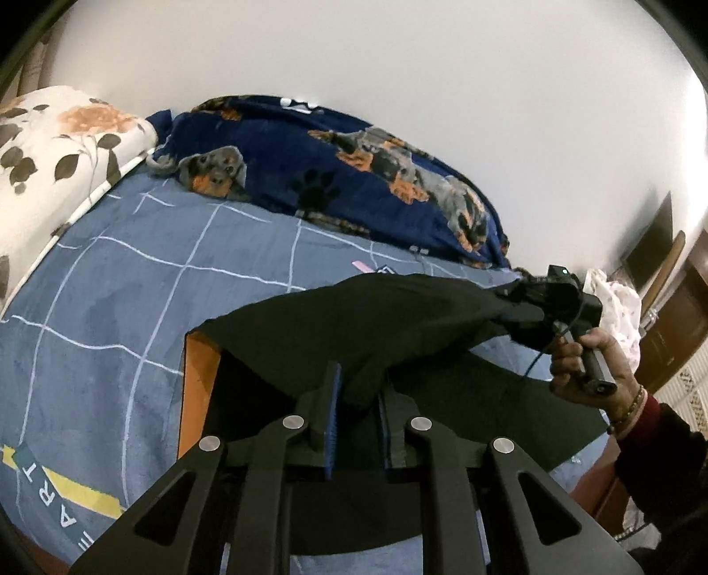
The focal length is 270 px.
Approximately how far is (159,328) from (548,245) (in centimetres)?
114.2

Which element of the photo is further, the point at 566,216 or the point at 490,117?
the point at 566,216

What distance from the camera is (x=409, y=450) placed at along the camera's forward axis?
0.07 m

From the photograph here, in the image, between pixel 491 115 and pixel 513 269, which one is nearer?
pixel 491 115

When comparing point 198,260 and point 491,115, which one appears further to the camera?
point 491,115

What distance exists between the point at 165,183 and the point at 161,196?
0.05m

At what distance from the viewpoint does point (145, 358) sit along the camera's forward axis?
168 millimetres

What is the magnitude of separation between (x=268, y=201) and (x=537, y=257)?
97.2cm

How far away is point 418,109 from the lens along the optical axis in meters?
0.47

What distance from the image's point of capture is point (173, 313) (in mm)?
208

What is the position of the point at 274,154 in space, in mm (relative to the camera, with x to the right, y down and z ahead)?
(-122, -217, 354)

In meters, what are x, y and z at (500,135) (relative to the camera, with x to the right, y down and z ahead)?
(0.366, -0.415, 0.524)

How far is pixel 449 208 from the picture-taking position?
473 mm

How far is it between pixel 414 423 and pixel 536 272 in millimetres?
1132

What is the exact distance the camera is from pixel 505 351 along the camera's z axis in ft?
1.36

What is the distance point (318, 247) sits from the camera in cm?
37.5

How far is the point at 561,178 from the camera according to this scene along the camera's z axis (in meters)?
0.63

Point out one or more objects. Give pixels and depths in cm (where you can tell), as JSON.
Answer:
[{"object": "floral white pillow", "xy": [58, 146]}, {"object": "blue grid-patterned bedspread", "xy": [133, 283], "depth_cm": 20.1}, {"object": "navy dog-print fleece blanket", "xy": [354, 177], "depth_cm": 39.9}, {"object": "black fabric pants", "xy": [398, 327]}]
